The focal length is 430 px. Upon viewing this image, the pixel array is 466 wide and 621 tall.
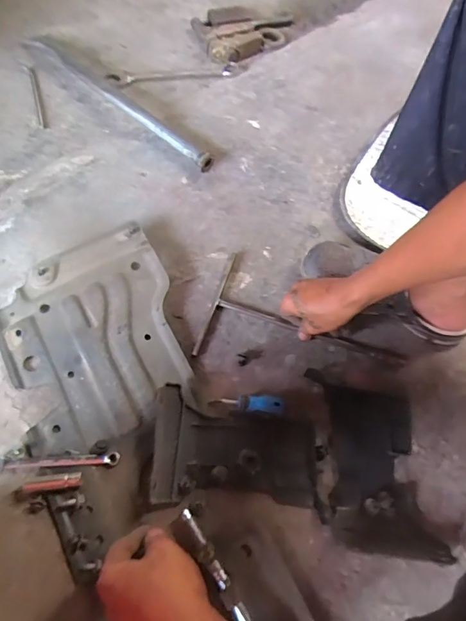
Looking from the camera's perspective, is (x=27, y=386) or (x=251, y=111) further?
(x=251, y=111)

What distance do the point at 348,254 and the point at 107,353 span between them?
15.54 inches

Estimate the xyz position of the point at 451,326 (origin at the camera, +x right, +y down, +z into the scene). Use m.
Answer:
(0.323, 0.023, 0.634)

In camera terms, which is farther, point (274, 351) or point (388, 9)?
point (388, 9)

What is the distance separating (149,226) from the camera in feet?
2.290

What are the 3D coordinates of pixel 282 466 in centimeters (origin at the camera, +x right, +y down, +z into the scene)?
(6.5, 20.3, 55.8)

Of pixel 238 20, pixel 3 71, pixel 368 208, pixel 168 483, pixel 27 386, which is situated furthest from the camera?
pixel 238 20

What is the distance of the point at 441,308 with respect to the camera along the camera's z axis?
620mm

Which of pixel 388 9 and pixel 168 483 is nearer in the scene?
pixel 168 483

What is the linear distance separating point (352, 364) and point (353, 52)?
760 millimetres

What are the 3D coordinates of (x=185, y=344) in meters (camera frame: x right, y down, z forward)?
(-0.068, 0.049, 0.618)

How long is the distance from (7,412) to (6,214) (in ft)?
1.070

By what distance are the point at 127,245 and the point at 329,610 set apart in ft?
1.797

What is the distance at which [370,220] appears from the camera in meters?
0.759

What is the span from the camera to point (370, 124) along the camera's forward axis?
895mm

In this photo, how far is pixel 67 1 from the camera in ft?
3.183

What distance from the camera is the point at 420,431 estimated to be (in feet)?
1.970

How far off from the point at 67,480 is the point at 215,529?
0.621 ft

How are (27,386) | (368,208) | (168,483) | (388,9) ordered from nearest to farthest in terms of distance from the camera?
(168,483), (27,386), (368,208), (388,9)

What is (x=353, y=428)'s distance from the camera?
1.943ft

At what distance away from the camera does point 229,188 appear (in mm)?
756

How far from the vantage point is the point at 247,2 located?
1.055 metres

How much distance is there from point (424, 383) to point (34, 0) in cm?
112.5
